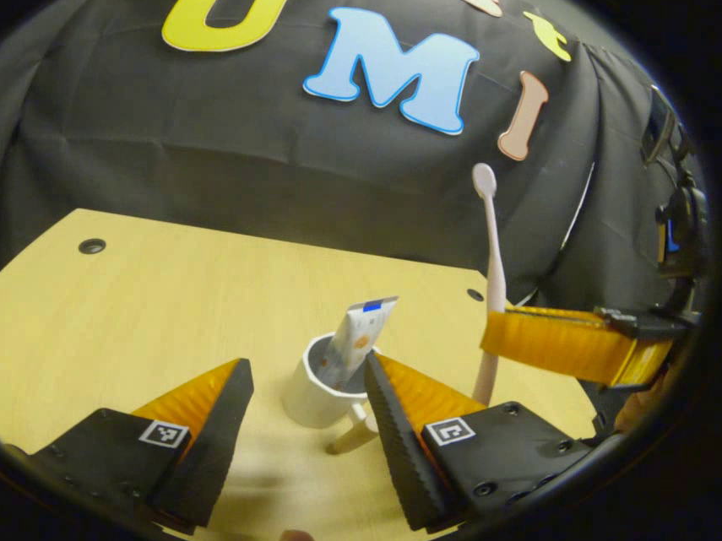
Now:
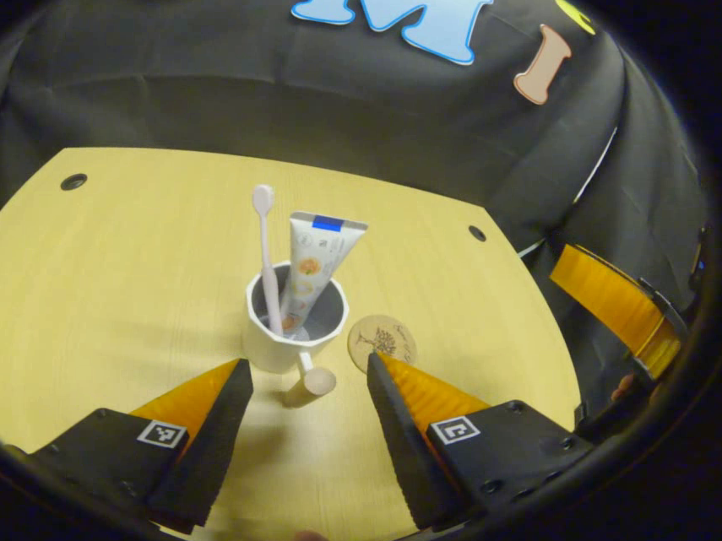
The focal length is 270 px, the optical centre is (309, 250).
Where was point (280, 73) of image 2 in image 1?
[293, 154]
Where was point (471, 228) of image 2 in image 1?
[469, 291]
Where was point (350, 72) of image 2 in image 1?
[356, 153]
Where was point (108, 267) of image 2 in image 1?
[138, 339]
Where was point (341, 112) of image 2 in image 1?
[348, 192]
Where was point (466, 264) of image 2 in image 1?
[468, 322]
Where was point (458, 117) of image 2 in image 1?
[451, 188]
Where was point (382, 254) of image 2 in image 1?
[394, 324]
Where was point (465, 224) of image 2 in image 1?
[464, 288]
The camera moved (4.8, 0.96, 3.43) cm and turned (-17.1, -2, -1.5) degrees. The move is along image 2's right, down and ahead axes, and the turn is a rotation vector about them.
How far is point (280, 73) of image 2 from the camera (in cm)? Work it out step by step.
Same point in image 1: (293, 154)
Lens distortion: too large to triangulate
Depth by eye: about 42.7 cm
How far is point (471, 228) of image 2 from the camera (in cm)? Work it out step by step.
Same point in image 1: (469, 291)
Lens distortion: too large to triangulate
Depth by eye: about 62.9 cm
